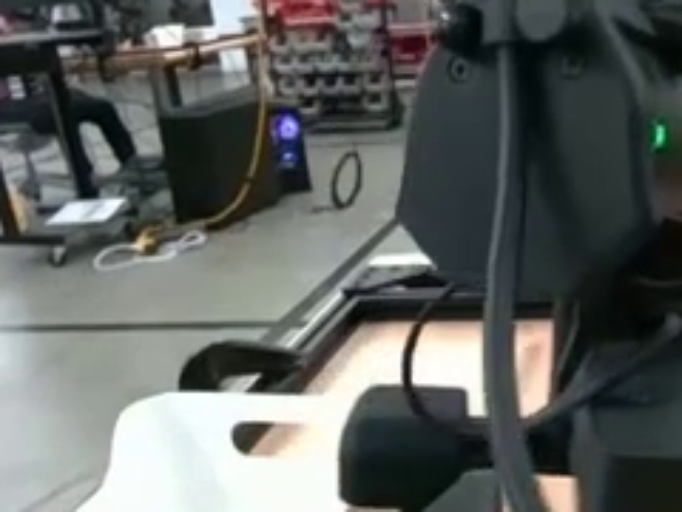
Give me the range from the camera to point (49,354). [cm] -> 324.2
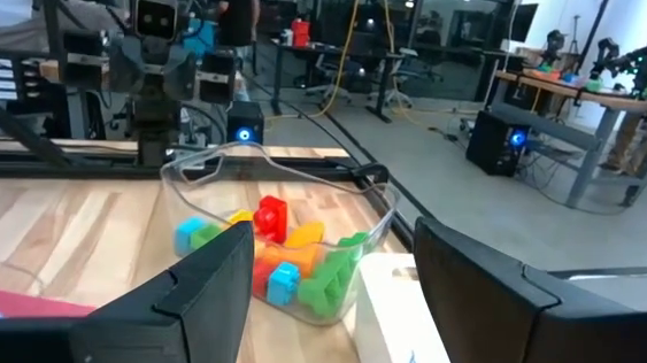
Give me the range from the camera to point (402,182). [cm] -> 291.8
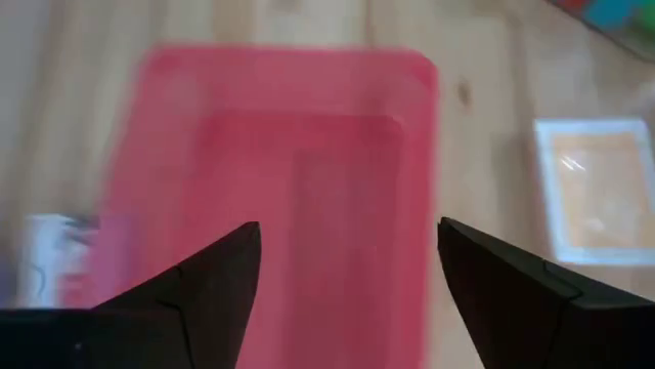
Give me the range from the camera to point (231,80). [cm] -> 23.7
